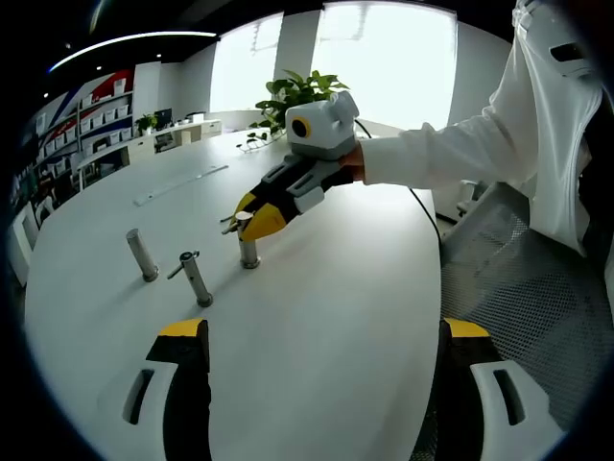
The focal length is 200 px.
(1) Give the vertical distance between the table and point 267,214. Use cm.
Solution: About 6.9 centimeters.
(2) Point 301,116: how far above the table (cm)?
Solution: About 16.5 centimeters.
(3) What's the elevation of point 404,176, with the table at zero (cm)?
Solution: About 10.5 centimeters.
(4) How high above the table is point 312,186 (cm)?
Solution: About 9.4 centimeters.
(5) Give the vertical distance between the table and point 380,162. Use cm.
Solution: About 11.8 centimeters.
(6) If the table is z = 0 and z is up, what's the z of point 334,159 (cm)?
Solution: About 11.9 centimeters.
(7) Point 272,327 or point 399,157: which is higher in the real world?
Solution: Point 399,157.
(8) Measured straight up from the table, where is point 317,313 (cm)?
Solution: About 0.0 centimeters.
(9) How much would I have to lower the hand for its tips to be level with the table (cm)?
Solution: About 6.1 centimeters.
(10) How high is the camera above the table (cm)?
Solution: About 17.5 centimeters.
